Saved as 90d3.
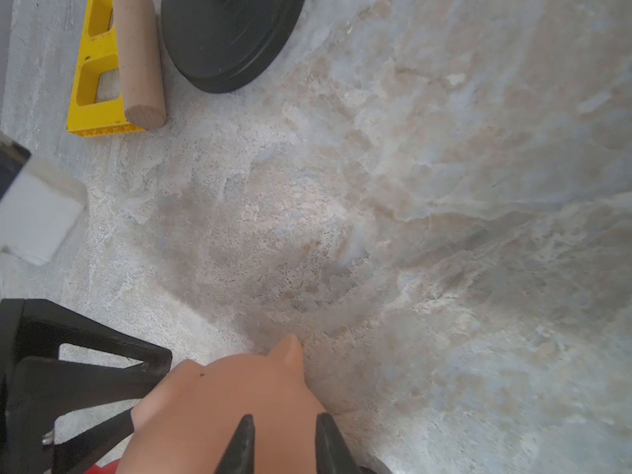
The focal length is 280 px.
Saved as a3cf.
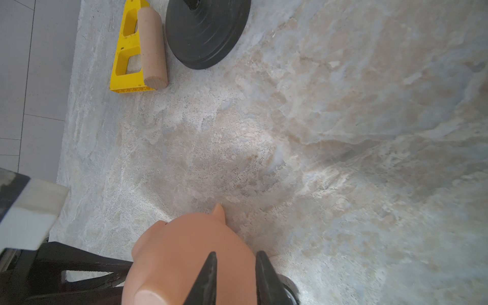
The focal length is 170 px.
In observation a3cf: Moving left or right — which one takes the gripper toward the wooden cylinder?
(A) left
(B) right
(A) left
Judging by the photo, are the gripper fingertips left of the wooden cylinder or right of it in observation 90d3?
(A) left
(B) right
(B) right
